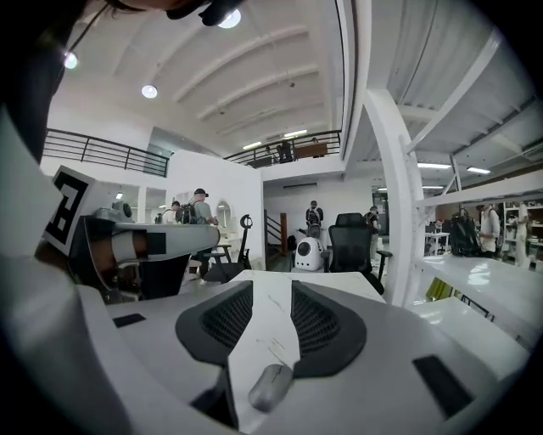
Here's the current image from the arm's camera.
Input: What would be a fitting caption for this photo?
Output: A gripper's view across a bright, high-ceilinged workspace with people, office chairs and an upper-level railing.
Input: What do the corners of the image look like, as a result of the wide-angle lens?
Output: Dark and rounded off
Input: What's the distance from my viewpoint to the surface at (391,222) in feet?
Output: 2.9
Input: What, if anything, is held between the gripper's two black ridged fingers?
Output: Nothing appears to be gripped, as the fingers are open with a white tabletop visible between them.
Input: Tell me the distance from the camera to the surface at (377,144). Use feet.
Output: 6.8
Input: What's the camera depth reading for the surface at (197,139) in feet?
Output: 17.5
Input: Check which of the white rounded machine located at (305,254) and the surface at (360,177) is farther from the camera.
Output: surface at (360,177)
